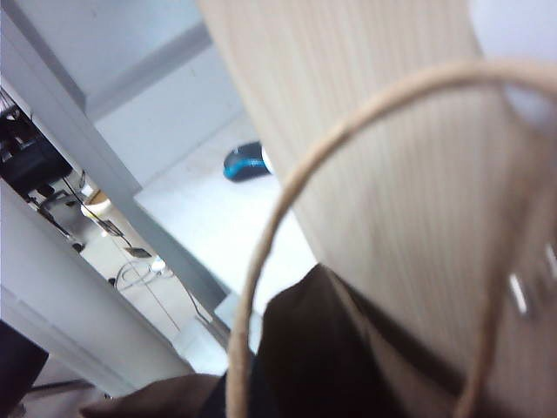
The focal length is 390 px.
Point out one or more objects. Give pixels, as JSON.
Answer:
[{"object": "hook", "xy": [522, 292]}, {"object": "twisted loop handle", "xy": [277, 208]}]

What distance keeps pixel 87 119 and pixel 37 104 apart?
0.06 meters

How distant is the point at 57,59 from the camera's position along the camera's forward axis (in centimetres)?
54.5

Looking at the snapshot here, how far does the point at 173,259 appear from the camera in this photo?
737mm

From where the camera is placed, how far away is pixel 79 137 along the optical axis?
1.907ft

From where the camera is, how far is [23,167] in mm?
1836

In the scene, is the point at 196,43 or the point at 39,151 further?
the point at 39,151

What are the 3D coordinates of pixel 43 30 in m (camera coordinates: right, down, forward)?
(-0.317, -0.235, 0.524)

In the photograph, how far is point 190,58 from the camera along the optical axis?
0.62 metres

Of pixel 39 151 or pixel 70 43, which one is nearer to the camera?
pixel 70 43

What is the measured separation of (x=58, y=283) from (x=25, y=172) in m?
1.47

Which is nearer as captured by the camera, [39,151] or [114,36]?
[114,36]

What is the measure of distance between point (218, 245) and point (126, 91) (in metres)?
0.30

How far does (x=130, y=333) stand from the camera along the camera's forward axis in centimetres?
75.5

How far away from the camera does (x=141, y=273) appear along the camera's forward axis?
69.76 inches

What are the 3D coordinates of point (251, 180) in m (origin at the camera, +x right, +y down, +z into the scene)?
(-0.043, -0.037, 0.541)

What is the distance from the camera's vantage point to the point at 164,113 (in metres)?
0.63

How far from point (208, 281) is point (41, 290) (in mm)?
285
